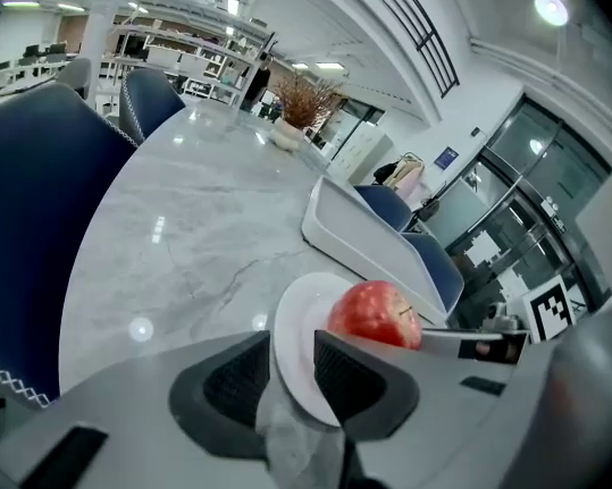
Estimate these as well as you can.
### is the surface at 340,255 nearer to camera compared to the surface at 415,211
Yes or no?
Yes

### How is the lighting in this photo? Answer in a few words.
Bright indoor lighting

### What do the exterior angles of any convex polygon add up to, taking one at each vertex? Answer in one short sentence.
They add up to 360 degrees.

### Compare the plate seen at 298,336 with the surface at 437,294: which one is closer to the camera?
plate seen at 298,336

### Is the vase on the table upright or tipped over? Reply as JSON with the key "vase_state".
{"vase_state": "upright"}

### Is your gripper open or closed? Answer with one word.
Open

